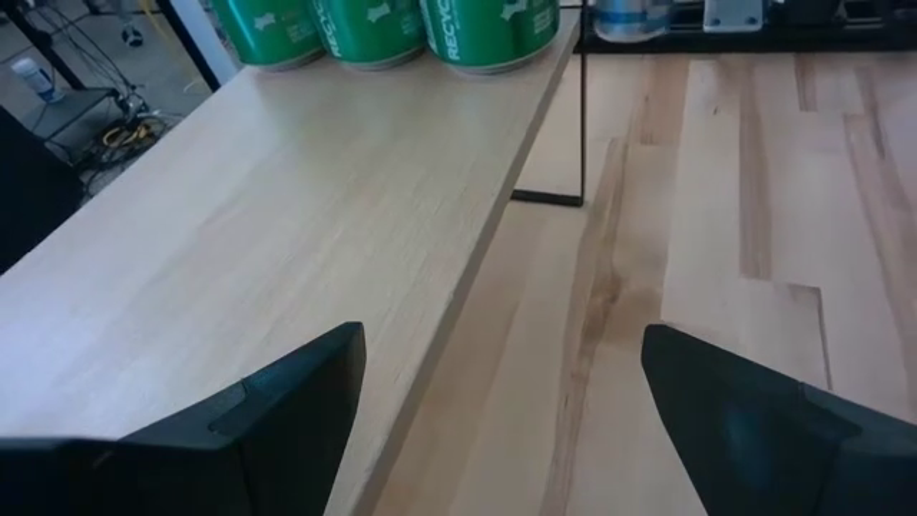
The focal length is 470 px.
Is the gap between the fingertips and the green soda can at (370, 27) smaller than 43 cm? yes
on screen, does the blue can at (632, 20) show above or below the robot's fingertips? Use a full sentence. The blue can at (632, 20) appears above the robot's fingertips in the picture.
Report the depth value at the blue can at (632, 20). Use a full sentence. In camera coordinates, the blue can at (632, 20) has a depth of 31.0 cm.
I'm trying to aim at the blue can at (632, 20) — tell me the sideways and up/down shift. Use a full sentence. In its own frame, the gripper should go toward the blue can at (632, 20) by 10.3 cm to the right and 10.3 cm up.
